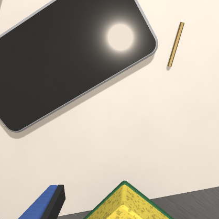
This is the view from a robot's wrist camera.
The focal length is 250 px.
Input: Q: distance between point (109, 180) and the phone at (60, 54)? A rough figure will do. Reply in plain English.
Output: Straight line: 12 centimeters.
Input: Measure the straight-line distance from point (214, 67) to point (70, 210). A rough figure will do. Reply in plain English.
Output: That's roughly 19 centimeters.
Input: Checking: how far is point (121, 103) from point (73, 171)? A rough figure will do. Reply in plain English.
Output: Looks like 8 centimeters.
